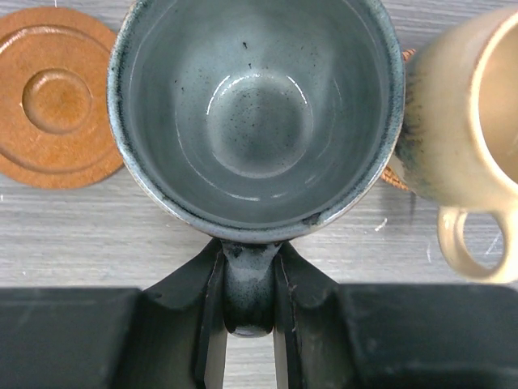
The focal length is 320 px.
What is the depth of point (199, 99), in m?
0.124
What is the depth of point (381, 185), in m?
0.227
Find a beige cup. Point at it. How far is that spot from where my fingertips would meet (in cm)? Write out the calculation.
Where the fingertips would meet: pixel (250, 236), depth ≈ 14.9 cm
Beige cup: pixel (456, 156), depth ≈ 13.9 cm
Ahead = object depth − fingertip depth = 13.9 − 14.9 = -1.0 cm
Right of the fingertips ≈ 9.1 cm
Down from the fingertips ≈ -3.6 cm
Total distance = √(ahead² + right² + down²) = √((-1.0)² + 9.1² + (-3.6)²) = 9.8 cm
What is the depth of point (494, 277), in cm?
15.8
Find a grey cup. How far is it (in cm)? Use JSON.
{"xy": [256, 111], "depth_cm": 13.0}
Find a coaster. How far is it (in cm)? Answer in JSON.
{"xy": [57, 141], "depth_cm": 19.5}
